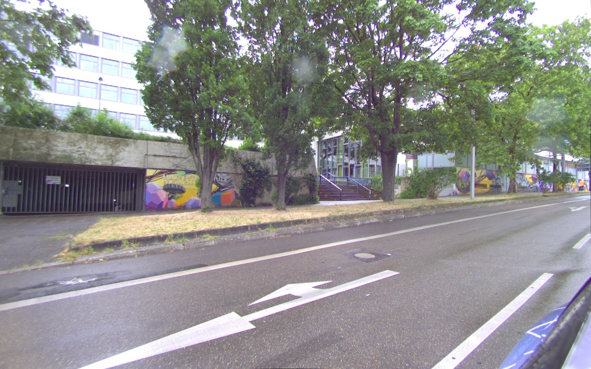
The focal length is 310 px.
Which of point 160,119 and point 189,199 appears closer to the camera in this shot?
point 160,119

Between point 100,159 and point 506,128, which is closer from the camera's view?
point 100,159

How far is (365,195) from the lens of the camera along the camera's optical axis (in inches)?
1157

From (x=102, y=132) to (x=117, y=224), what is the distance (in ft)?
29.8

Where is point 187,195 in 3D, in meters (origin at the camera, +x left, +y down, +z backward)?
(6.22, 0.80, -18.25)

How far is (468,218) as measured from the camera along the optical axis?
42.1 ft

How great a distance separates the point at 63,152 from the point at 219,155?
343 inches

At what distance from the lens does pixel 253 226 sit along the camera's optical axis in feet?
29.5

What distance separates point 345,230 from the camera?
9.76 metres

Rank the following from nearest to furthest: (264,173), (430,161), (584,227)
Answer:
(584,227)
(264,173)
(430,161)

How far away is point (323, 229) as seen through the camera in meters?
9.97

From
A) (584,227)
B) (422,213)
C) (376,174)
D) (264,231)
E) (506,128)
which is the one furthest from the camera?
(376,174)

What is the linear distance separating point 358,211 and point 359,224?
1.45m

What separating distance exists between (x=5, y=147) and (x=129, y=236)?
39.7 feet

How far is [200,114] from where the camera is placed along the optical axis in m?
12.9

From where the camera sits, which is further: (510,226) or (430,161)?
(430,161)

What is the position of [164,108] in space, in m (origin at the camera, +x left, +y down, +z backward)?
(5.84, -3.22, -14.07)

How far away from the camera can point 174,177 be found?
1791cm

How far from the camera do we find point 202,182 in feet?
42.2

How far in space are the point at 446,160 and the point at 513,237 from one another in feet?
94.8

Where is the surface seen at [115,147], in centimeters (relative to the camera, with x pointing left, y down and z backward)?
(947, -174, -1645)

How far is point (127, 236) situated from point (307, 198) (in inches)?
645

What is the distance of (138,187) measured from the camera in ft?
60.1
